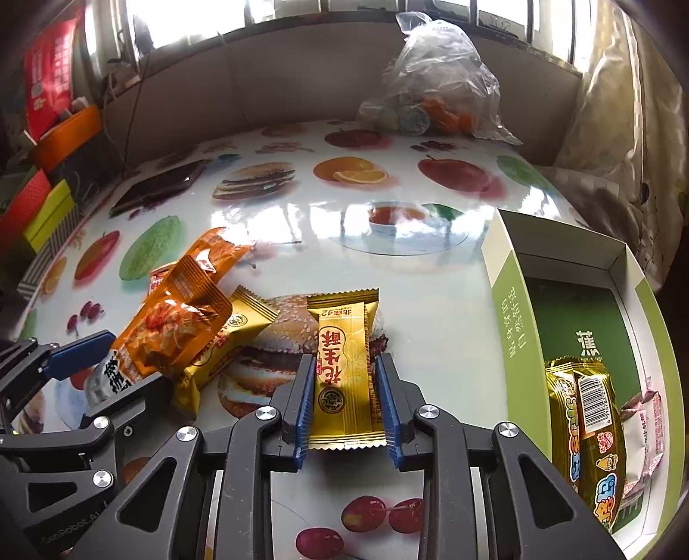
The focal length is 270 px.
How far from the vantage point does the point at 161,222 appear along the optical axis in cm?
23.3

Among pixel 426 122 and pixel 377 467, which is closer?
pixel 377 467

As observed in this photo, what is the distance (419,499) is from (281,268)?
0.517 ft

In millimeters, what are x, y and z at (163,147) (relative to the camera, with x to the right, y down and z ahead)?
(-382, -310, 403)

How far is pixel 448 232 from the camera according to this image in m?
0.188

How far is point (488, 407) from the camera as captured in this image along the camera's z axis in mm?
109

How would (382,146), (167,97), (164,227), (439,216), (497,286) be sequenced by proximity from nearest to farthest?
(497,286) → (439,216) → (164,227) → (382,146) → (167,97)

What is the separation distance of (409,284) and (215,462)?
0.139 metres

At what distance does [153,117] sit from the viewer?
1.149ft

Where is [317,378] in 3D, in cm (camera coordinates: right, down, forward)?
(-1.1, 3.6, 10.8)

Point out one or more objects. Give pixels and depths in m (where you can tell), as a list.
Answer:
- open green-and-white cardboard box [508,310]: 0.121 m
- barcode [590,414]

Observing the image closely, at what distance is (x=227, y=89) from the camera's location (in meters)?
0.356

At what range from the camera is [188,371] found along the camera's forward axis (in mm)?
111

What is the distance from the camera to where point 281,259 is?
0.180 m

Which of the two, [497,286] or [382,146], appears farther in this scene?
[382,146]

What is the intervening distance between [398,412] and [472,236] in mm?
157

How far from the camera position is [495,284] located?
0.142 metres

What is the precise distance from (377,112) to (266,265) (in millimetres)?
304
